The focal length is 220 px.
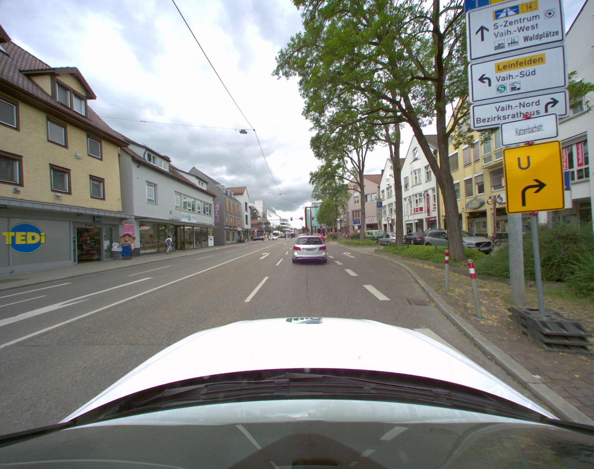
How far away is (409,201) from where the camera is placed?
3655cm

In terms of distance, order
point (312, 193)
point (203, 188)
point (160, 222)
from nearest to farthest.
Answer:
point (160, 222), point (203, 188), point (312, 193)

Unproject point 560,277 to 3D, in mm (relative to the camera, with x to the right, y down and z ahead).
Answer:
(5941, 998, 5087)

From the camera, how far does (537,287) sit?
4950 millimetres

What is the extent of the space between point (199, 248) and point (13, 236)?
19553 mm

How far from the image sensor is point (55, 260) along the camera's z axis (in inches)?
484

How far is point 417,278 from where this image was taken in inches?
272

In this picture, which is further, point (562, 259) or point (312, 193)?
point (312, 193)

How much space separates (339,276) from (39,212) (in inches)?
614

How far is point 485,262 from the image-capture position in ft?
22.2

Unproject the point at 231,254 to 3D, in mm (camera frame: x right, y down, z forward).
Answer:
(-5767, 1738, 18273)

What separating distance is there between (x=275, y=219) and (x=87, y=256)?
49.7 metres

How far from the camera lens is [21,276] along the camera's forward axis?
1016 cm

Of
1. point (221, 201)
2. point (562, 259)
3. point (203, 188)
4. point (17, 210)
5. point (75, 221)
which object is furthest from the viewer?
point (221, 201)

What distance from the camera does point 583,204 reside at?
16539mm

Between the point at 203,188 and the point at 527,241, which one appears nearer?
the point at 527,241

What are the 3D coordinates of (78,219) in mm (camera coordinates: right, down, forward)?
(-13605, -820, 13558)

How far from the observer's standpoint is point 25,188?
438 inches

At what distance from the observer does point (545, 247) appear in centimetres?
560

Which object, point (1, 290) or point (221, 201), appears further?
point (221, 201)

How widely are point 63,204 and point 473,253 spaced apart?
71.3ft

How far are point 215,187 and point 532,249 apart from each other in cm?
4015

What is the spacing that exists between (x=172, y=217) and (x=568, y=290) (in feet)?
89.3
